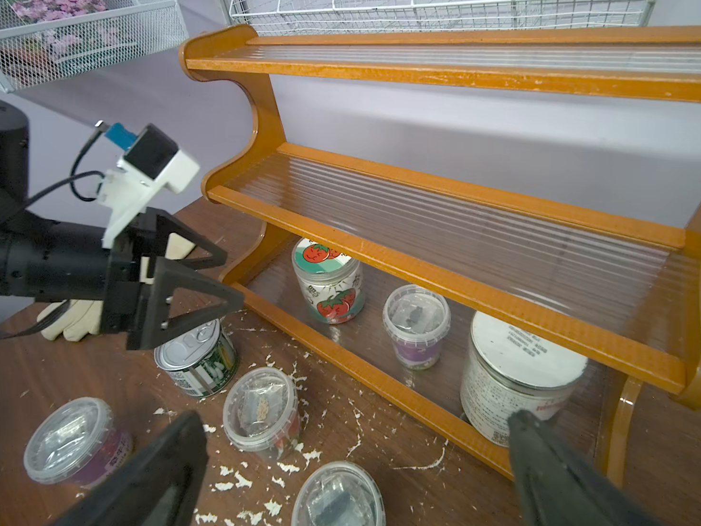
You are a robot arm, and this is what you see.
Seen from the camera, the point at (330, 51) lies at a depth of 300 mm.
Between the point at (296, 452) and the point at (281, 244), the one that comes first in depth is the point at (296, 452).
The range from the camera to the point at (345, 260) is 374 mm.
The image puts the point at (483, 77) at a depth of 185 mm.
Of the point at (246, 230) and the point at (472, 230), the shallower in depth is the point at (472, 230).
